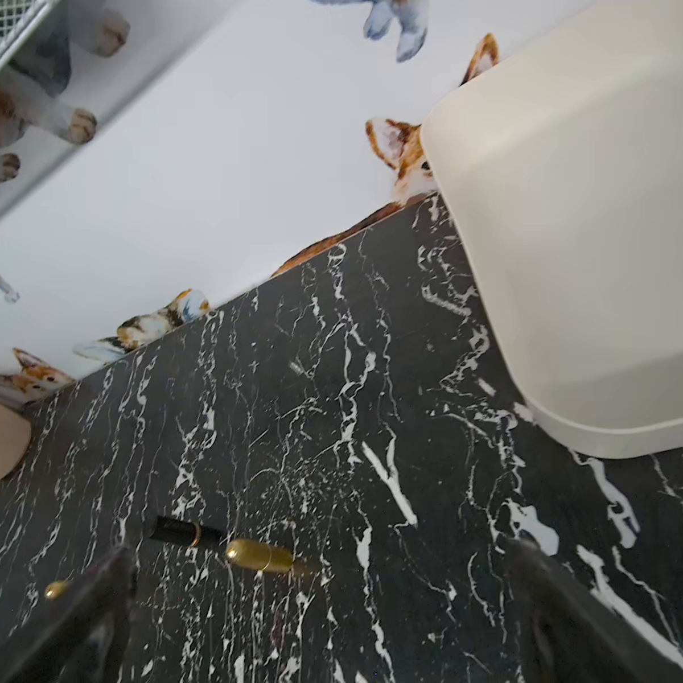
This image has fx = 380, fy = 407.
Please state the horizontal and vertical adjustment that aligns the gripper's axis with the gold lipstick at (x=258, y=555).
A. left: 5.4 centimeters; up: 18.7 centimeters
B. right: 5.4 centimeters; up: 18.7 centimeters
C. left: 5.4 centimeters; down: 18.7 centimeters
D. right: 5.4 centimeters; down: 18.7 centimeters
C
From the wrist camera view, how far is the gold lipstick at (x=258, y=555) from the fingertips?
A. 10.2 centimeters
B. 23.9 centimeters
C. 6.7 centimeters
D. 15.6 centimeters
B
